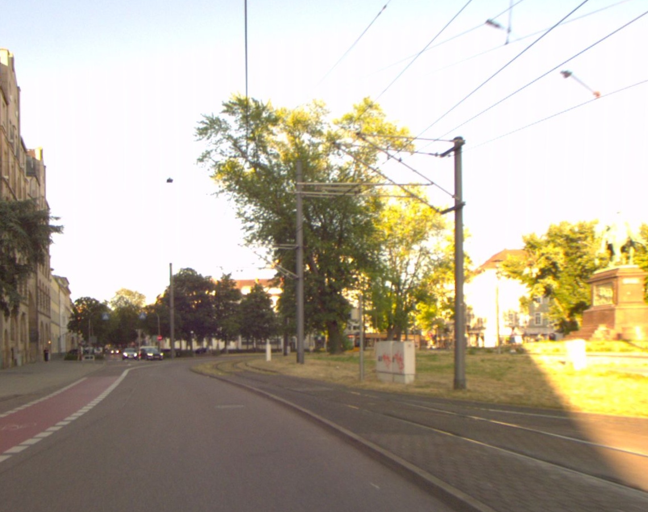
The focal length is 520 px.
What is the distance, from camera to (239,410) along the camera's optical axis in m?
12.4

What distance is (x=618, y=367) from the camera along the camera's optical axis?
71.9ft

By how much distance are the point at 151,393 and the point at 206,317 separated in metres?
57.3

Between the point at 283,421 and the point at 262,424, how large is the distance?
0.59 meters

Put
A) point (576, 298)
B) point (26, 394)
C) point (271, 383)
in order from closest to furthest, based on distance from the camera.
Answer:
point (26, 394)
point (271, 383)
point (576, 298)

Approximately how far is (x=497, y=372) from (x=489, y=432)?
38.7 ft

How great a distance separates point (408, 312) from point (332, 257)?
3197 cm

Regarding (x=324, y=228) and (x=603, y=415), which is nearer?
(x=603, y=415)

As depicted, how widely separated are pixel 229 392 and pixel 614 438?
10.8 meters

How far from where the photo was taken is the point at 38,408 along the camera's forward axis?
1296 centimetres

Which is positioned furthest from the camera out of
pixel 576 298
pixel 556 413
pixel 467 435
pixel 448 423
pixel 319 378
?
pixel 576 298

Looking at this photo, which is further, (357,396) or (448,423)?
(357,396)

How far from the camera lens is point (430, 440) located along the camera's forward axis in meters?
8.59

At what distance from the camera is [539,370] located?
20723 mm

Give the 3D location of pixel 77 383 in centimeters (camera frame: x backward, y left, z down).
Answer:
(-2110, 1118, 561)

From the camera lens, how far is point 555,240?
85398 mm

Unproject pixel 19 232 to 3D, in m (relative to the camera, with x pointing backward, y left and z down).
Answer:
(-27.00, 17.26, -1.55)

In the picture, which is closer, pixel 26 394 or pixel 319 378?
pixel 26 394

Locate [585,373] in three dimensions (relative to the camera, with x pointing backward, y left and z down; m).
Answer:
(-19.36, -8.56, 4.13)

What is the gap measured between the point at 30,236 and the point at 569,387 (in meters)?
29.4

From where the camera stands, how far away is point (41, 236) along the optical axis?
94.9 ft

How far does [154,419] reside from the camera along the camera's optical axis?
10.8 meters

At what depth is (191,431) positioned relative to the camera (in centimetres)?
933
